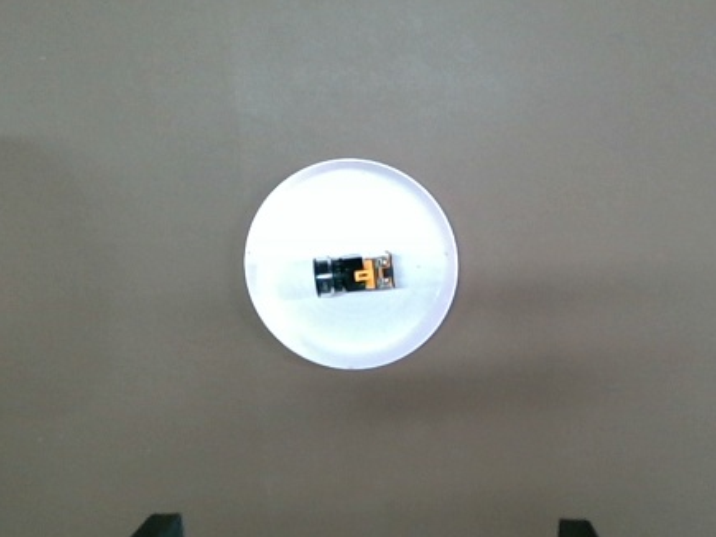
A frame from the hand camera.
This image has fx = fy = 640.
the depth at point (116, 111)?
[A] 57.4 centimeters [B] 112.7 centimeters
[A]

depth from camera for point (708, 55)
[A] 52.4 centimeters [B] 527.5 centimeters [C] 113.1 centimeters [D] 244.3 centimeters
[A]

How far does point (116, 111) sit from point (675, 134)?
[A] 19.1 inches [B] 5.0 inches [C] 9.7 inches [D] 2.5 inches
[A]

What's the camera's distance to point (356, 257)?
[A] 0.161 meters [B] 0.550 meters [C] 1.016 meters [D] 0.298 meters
[B]

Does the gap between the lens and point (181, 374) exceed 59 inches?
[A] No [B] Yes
[A]

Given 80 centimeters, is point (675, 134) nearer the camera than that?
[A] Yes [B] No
[A]

